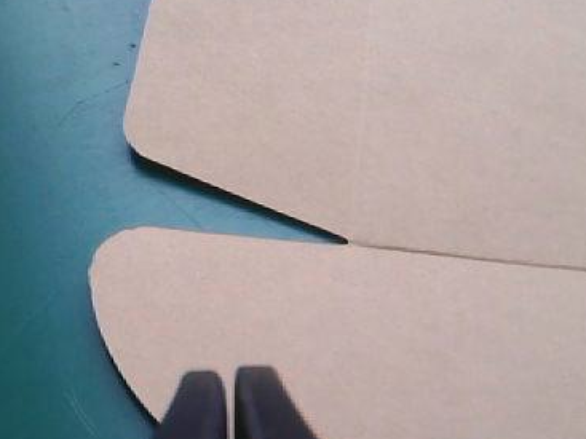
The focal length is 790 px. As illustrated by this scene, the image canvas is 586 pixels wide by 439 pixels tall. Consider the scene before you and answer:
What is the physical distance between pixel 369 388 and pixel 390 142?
10.8 centimetres

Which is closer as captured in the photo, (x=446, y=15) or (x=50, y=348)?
(x=50, y=348)

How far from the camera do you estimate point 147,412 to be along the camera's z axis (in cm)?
26.4

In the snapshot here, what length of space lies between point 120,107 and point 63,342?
11.3 cm

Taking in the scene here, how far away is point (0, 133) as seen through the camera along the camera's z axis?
0.333 metres

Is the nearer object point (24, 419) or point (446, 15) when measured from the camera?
point (24, 419)

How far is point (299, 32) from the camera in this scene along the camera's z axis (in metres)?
0.367

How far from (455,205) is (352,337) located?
0.071 m

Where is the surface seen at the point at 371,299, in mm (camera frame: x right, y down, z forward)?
(28, 29, 289)

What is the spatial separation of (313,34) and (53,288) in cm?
16.7

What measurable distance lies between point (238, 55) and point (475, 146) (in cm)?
11.2

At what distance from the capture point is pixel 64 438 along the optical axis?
0.847 ft

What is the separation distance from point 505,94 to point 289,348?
149 mm

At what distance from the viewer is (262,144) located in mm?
329

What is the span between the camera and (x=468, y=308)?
28.8cm

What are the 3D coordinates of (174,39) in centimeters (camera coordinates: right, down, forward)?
(-5.5, -8.4, 36.5)

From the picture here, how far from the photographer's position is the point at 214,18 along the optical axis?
1.223ft

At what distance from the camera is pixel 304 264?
11.69 inches

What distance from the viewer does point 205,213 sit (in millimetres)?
310

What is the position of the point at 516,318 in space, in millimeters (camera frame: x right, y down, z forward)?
(77, 35, 286)
